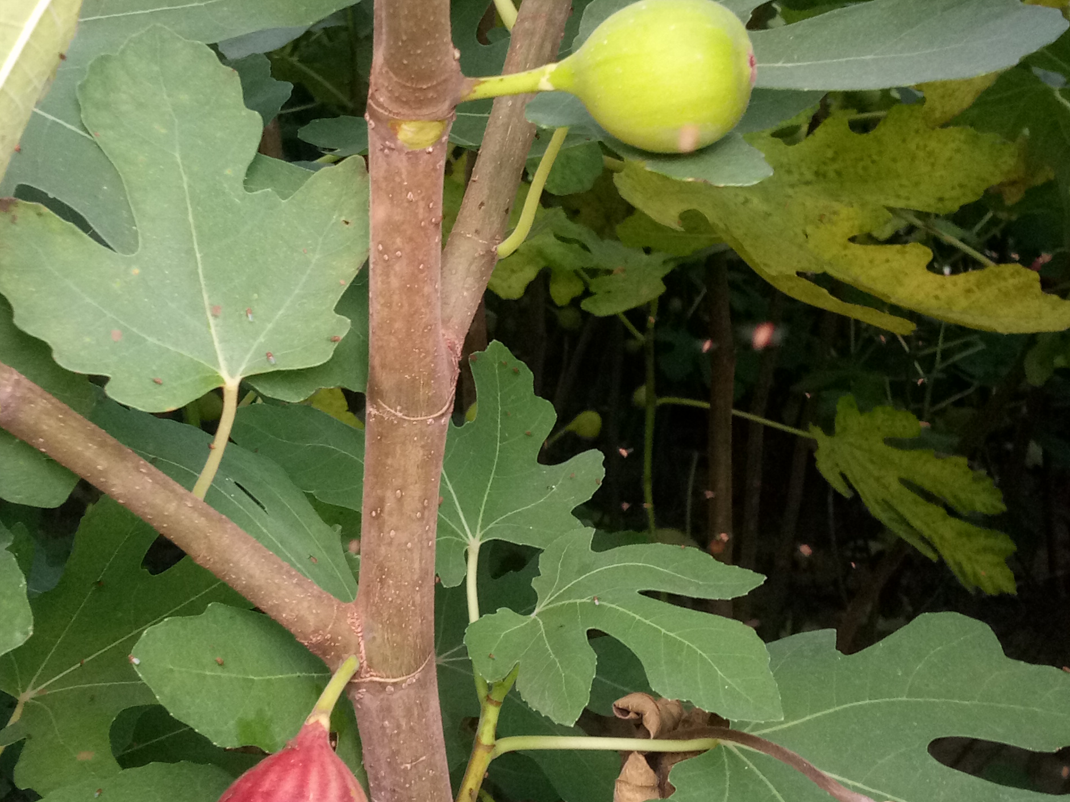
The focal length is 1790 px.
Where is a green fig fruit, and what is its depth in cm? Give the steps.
Pixel: (663, 72)
Endpoints: (552, 82), (756, 65)
Span in the image = √((756 - 552)² + (82 - 65)²) = 205 px
Actual span ≈ 4.5 cm
Depth = focal length × actual span / span in the image = 1790 × 4.5 / 205 = 39.3 cm
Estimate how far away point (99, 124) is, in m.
0.490
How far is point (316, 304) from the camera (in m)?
0.482
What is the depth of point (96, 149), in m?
0.513
